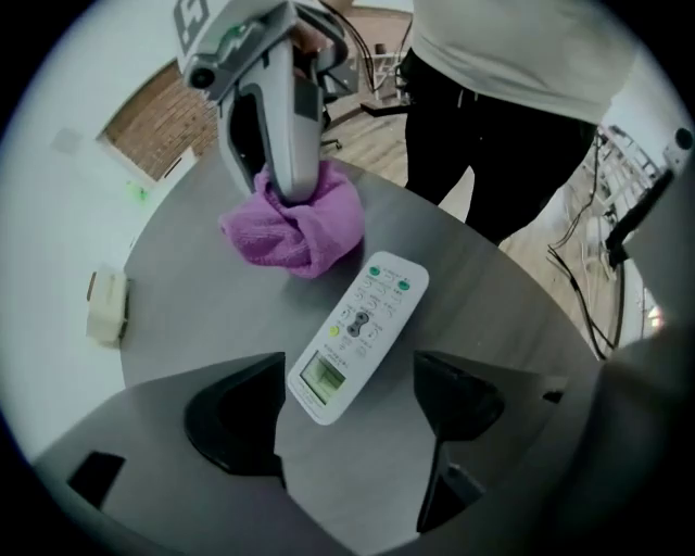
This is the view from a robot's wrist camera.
* **the spot at (323, 188) z distance from camera:** 12 centimeters
* **distance camera to the spot at (408, 255):** 14 centimeters
* **the spot at (211, 236) camera depth:** 22 centimeters
* **distance the spot at (278, 239) to the spot at (408, 255):** 11 centimeters
* **the spot at (269, 209) depth:** 10 centimeters
* **depth to the spot at (278, 239):** 10 centimeters
* **the spot at (361, 143) distance to camera:** 124 centimeters
* **point-to-point distance the spot at (269, 209)–the spot at (323, 188):** 5 centimeters
